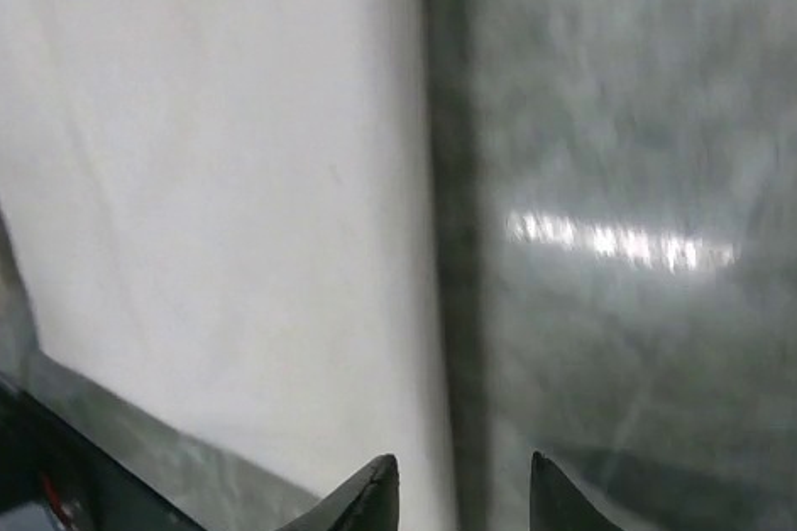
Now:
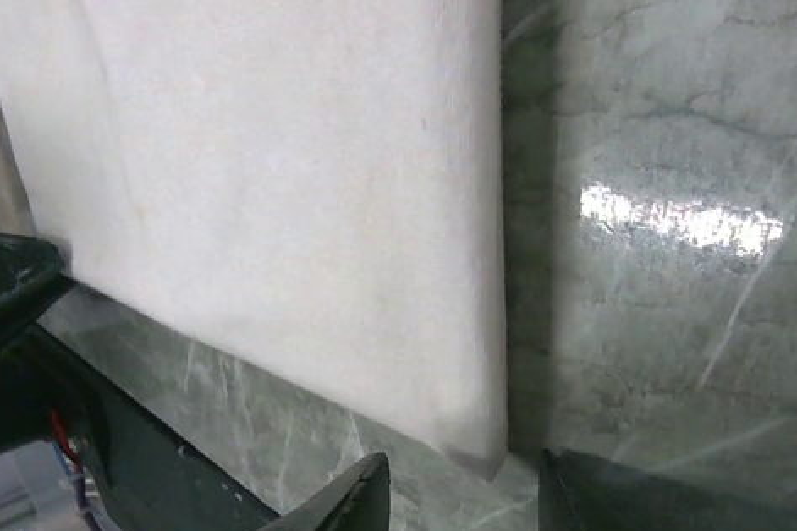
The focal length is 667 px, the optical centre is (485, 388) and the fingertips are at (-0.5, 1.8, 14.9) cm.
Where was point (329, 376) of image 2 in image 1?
[308, 472]
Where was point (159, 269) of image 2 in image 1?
[165, 379]
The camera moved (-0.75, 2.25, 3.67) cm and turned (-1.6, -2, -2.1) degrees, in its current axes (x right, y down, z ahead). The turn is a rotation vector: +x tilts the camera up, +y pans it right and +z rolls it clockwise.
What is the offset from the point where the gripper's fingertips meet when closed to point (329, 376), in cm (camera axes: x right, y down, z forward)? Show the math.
In image 1: (308, 472)
Lens distortion: small
Corrected for the turn = (308, 472) rotated by (1.6, 2, 2.1) degrees = (331, 446)
Parallax in y = 446 - 376 = 70 px
Pixels from centre = 446 - 388 = 58 px
Depth = (focal length · move down - pixels from centre · move ahead) / parallax = (667 · 2.25 - 58 · 3.67) / 70 = (1500.75 - 212.86) / 70 = 1287.89 / 70 = 18.4 cm
Right of the camera = (x - centre x) · depth / focal length = (329 - 485) · 18.4 / 667 = -4.3 cm
Down from the camera = (y - centre y) · depth / focal length = (376 - 388) · 18.4 / 667 = -0.3 cm
Offset = (right, down, depth) - fingertips = (-4.3, -0.3, 18.4) - (-0.5, 1.8, 14.9) = (-3.8, -2.1, 3.5) cm
Between the fingers? no
